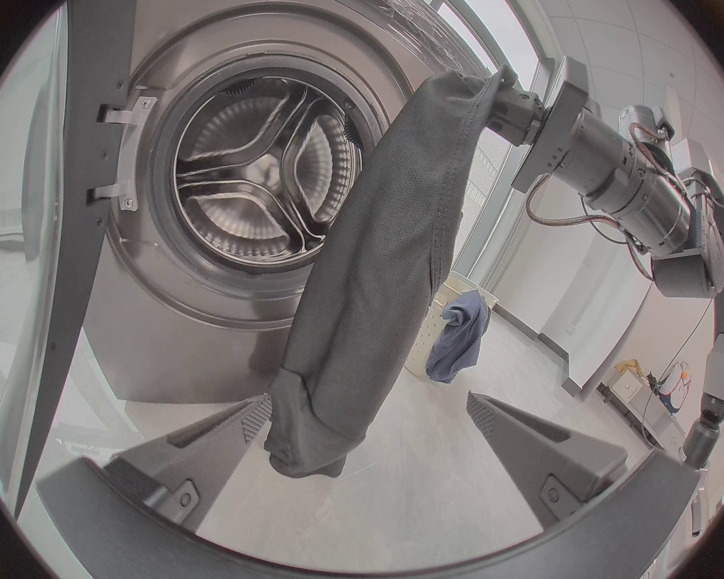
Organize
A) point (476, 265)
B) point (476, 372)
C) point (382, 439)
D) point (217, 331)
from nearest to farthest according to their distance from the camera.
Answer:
1. point (217, 331)
2. point (382, 439)
3. point (476, 372)
4. point (476, 265)

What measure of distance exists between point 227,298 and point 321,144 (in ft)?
1.51

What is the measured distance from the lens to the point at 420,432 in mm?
506

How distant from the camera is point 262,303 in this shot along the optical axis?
0.31 meters

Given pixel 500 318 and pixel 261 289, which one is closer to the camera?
pixel 261 289

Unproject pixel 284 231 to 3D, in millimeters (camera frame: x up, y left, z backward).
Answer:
(163, 217, -551)

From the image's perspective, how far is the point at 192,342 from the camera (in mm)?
270

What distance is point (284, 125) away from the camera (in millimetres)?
396

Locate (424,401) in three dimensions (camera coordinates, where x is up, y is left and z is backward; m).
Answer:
(-0.372, -0.206, -0.625)

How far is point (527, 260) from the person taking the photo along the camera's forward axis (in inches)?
73.95

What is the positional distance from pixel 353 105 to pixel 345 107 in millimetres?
21

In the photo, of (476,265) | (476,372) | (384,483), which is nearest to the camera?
(384,483)

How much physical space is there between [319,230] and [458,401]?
77.1cm

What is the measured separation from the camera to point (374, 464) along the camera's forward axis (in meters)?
0.39

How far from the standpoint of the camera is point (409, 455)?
430mm

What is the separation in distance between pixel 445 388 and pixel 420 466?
36.0cm

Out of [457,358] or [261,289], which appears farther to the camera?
[457,358]

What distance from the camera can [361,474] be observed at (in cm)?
35.6

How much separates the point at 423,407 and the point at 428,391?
0.284ft

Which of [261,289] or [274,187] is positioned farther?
[274,187]

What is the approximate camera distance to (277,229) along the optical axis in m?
0.54

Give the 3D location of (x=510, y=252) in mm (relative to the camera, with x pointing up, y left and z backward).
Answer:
(394, -1533, -1853)

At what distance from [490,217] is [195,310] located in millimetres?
2176
